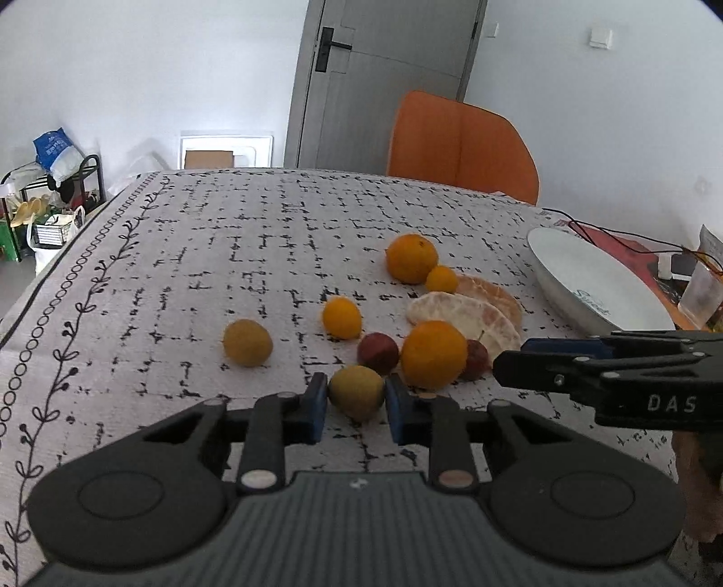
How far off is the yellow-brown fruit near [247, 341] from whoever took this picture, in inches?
about 6.6 inches
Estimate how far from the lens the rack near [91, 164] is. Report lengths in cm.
about 118.7 centimetres
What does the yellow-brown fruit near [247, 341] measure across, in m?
about 0.028 metres
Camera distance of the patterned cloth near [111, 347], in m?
about 0.158 metres
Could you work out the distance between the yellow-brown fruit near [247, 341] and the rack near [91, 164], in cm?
about 179.2 centimetres
